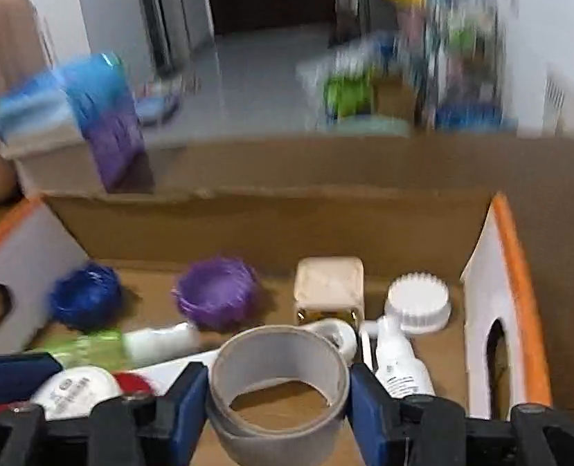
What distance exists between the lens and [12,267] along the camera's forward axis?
31.7cm

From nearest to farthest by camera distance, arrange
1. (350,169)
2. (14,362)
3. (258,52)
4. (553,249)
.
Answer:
1. (14,362)
2. (553,249)
3. (350,169)
4. (258,52)

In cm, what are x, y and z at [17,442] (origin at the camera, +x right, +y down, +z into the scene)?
(-4.4, 3.4, 7.1)

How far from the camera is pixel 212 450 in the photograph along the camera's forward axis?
24.0 cm

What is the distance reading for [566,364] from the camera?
0.848 ft

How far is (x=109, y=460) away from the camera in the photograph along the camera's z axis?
7.1cm

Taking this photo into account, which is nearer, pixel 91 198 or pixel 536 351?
pixel 536 351

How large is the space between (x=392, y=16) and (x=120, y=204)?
274.0 centimetres

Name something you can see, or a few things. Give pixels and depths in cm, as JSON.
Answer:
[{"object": "small white bottle", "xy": [398, 364], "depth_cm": 24.7}, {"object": "grey tape roll", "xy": [277, 405], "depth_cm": 25.2}]

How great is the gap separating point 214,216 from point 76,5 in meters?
2.577

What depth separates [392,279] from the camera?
1.065 feet

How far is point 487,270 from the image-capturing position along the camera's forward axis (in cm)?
27.1

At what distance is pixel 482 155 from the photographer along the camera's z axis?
0.479 m

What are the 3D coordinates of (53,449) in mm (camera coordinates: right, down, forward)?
(-43, 40, 82)

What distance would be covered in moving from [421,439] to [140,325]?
273 millimetres

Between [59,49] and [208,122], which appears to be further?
[208,122]

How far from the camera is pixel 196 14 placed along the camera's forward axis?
13.669 feet

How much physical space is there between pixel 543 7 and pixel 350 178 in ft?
3.886
